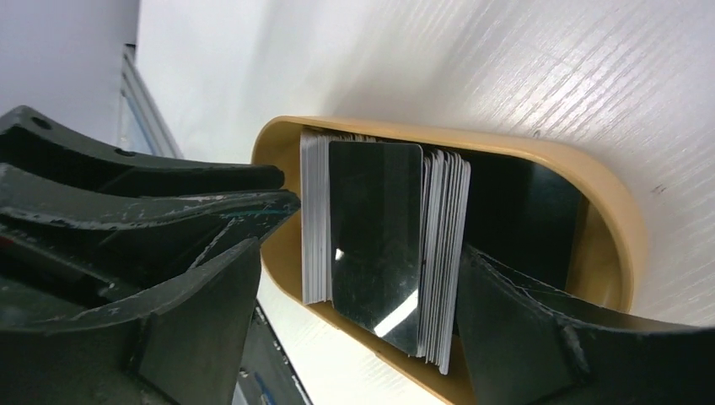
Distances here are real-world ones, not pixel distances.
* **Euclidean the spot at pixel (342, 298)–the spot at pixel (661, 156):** 13.5 cm
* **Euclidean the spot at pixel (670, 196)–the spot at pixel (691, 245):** 1.7 cm
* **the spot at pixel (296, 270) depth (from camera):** 22.7 cm
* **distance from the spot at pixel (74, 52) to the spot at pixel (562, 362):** 60.6 cm
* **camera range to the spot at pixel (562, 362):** 6.3 cm
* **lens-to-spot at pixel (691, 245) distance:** 11.4 cm
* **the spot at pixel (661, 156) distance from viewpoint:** 11.5 cm
